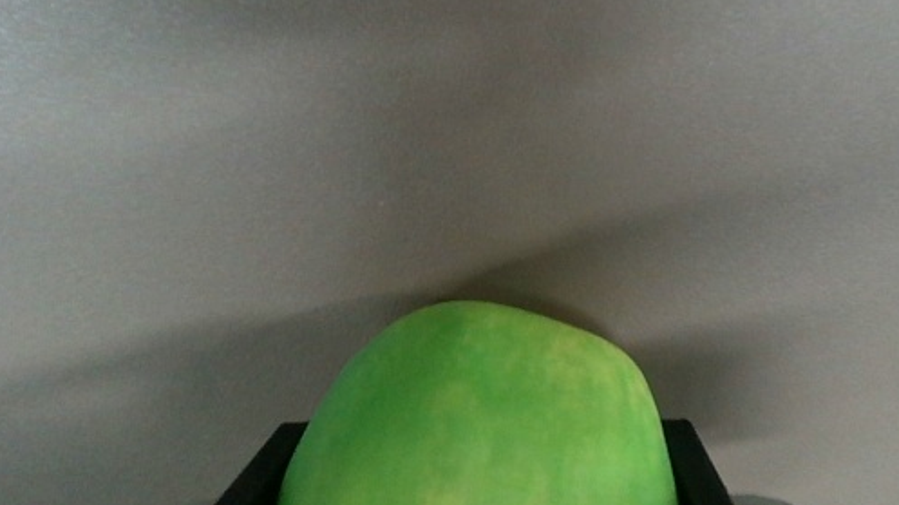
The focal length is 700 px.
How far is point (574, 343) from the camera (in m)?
0.14
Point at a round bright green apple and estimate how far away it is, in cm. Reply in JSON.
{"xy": [478, 473], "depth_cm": 10.6}
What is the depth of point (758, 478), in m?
0.17
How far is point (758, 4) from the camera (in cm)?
12.8
